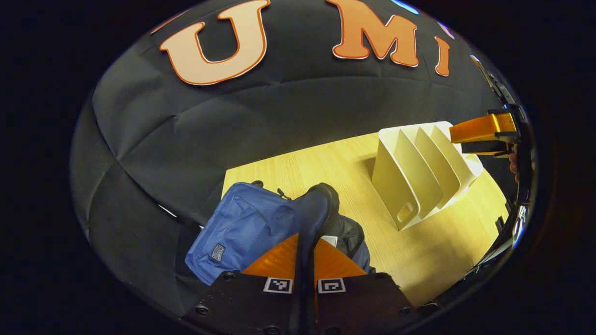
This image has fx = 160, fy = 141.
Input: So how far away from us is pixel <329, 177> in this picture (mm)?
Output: 524
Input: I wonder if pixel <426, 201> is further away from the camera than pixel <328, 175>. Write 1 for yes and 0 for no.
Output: 0
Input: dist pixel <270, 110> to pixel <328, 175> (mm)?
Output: 316
